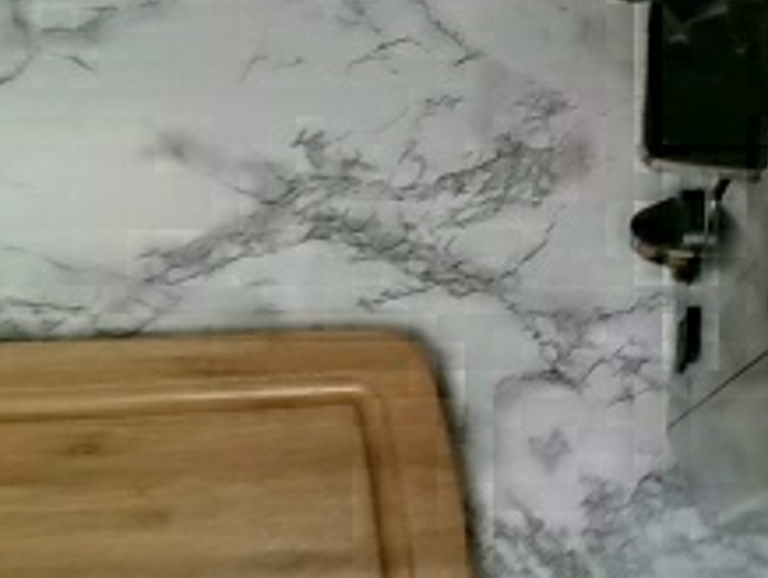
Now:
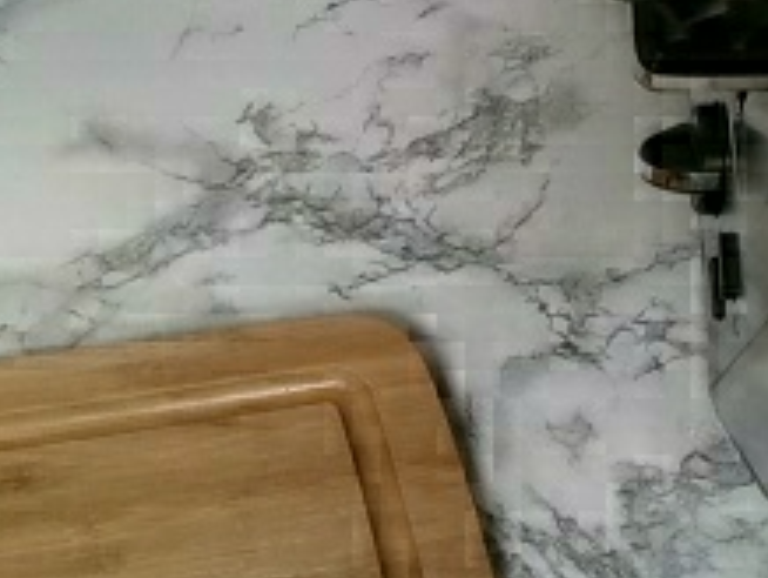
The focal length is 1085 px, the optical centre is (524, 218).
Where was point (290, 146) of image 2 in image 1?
[335, 171]
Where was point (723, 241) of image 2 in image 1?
[689, 312]
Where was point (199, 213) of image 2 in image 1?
[253, 223]
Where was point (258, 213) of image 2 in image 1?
[303, 228]
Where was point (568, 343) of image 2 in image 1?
[555, 369]
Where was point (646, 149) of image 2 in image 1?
[635, 225]
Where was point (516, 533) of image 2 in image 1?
[493, 529]
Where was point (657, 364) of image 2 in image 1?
[628, 395]
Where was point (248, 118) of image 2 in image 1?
[301, 142]
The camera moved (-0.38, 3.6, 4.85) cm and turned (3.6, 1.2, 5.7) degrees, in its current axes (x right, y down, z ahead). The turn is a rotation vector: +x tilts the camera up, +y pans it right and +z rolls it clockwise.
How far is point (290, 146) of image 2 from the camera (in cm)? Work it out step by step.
Match in image 1: (335, 171)
Lens distortion: small
With the camera's turn undone = (335, 171) rotated by (-3.6, -1.2, -5.7) degrees = (311, 259)
Shift in y = 259 - 146 = 113 px
Pixels from centre = 259 - 218 = 41 px
Depth = (focal length * move down - pixels from centre * move ahead) / shift = (1085 * 3.6 - 41 * 4.85) / 113 = (3906 - 198.85) / 113 = 3707.15 / 113 = 32.8 cm
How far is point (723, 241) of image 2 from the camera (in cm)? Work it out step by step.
Match in image 1: (689, 312)
Lens distortion: small
With the camera's turn undone = (689, 312) rotated by (-3.6, -1.2, -5.7) degrees = (679, 365)
Shift in y = 365 - 241 = 124 px
Pixels from centre = 365 - 218 = 147 px
Depth = (focal length * move down - pixels from centre * move ahead) / shift = (1085 * 3.6 - 147 * 4.85) / 124 = (3906 - 712.95) / 124 = 3193.05 / 124 = 25.8 cm
